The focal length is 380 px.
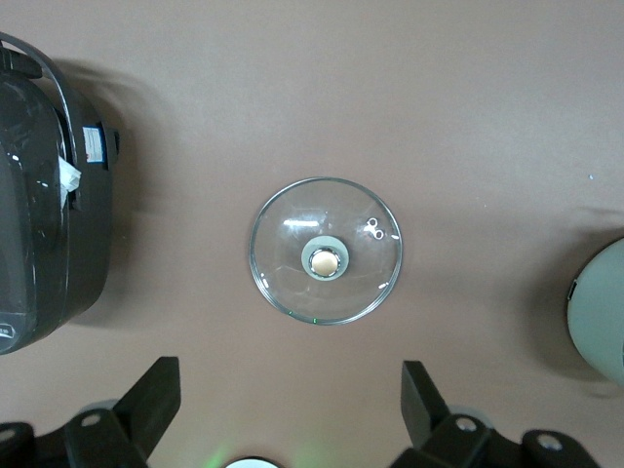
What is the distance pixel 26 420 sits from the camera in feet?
2.250

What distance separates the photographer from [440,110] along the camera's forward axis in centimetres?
55.1

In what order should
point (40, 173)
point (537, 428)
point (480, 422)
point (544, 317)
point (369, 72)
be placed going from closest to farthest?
point (480, 422) < point (40, 173) < point (369, 72) < point (544, 317) < point (537, 428)

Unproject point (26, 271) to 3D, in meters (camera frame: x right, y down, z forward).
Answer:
(-0.329, 0.038, 0.427)

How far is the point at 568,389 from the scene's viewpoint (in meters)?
0.637

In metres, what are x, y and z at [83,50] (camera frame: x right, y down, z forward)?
(-0.339, -0.275, 0.548)

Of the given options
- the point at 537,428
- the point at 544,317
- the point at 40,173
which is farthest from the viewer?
the point at 537,428

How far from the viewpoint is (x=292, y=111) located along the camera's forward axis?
558 mm

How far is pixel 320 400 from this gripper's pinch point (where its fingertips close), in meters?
0.541

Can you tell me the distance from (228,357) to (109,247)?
263 millimetres

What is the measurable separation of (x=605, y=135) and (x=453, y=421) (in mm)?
622

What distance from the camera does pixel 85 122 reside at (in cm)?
47.0

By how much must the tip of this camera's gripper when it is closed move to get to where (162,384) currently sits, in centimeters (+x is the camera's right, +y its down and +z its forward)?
(-4.4, -1.0, -3.1)

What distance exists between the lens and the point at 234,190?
0.587 m

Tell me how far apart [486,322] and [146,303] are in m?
0.564

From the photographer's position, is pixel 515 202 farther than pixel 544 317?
No

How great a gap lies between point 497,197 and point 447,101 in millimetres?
164

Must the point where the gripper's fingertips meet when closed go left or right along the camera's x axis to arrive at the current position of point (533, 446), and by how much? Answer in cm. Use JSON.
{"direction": "right", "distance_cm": 6.6}

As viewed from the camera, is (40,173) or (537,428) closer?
(40,173)

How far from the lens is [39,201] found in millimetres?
420

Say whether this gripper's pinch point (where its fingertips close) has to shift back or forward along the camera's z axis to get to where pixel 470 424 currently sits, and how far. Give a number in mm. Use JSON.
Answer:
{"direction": "back", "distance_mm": 60}

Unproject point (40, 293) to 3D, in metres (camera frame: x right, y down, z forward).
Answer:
(-0.327, 0.066, 0.446)

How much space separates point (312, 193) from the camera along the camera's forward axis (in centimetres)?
58.1

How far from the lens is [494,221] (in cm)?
58.3

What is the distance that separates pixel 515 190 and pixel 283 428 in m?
0.558

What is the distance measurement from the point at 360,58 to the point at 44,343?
2.310ft

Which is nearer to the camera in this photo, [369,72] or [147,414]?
[147,414]
